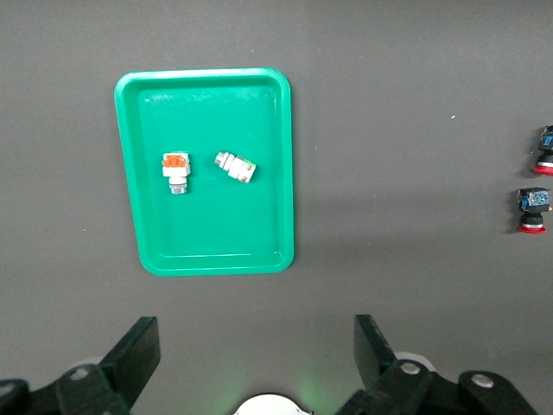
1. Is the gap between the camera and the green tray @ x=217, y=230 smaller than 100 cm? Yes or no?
Yes.
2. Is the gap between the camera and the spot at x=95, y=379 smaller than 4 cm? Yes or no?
No.
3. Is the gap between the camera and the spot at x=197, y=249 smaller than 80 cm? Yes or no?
Yes.
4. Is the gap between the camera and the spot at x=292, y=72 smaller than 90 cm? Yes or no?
Yes.
